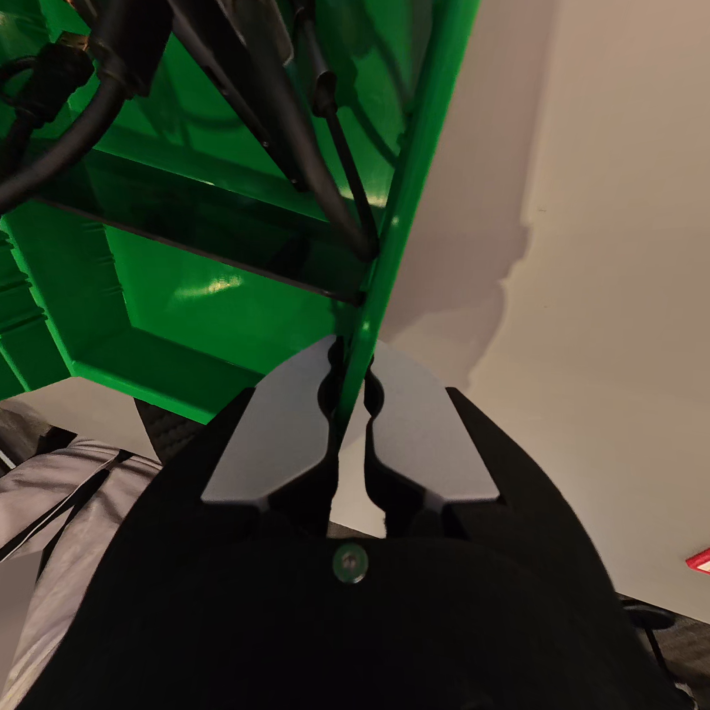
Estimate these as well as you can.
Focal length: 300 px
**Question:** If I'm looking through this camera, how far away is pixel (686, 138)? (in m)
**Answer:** Around 0.111 m

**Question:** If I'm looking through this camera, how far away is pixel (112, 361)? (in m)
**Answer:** Around 0.211 m

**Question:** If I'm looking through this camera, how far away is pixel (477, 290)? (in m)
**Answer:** Around 0.161 m

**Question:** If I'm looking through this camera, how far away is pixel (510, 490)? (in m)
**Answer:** Around 0.066 m

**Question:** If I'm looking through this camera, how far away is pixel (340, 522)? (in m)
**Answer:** Around 0.348 m

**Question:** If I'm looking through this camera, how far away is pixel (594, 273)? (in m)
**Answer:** Around 0.142 m

